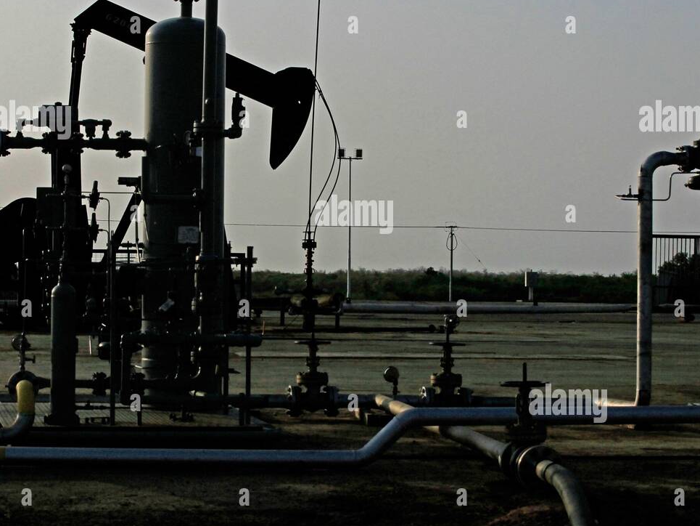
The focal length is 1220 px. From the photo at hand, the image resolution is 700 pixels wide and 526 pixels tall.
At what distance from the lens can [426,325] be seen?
37643 mm

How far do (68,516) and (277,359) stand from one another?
14.0 m

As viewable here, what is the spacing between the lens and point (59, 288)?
36.7 feet

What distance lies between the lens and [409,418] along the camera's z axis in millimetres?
8864

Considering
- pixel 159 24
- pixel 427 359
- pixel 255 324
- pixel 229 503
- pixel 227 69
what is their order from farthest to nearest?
pixel 255 324
pixel 427 359
pixel 227 69
pixel 159 24
pixel 229 503

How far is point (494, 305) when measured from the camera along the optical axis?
56.8 meters

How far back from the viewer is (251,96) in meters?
16.4

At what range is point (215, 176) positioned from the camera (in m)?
12.2

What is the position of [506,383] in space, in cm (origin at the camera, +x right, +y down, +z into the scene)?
(117, 90, 917)

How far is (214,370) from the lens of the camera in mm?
11830

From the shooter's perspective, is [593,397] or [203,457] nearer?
[203,457]

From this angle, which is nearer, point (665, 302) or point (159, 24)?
point (159, 24)

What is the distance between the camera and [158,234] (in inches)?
524

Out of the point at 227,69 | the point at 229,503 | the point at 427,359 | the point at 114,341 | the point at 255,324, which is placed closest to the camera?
the point at 229,503

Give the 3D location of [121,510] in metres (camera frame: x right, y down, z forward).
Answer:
(-1.53, 1.65, 8.20)

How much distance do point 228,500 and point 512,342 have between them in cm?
2086

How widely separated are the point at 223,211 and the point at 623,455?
15.7 feet

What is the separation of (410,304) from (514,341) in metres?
25.8

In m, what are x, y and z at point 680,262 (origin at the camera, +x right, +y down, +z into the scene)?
(4.64, -0.01, 17.19)

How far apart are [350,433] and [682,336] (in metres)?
22.9

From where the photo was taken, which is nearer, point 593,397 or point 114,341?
point 114,341

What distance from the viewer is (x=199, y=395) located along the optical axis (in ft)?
38.8

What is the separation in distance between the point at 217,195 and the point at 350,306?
1435 inches
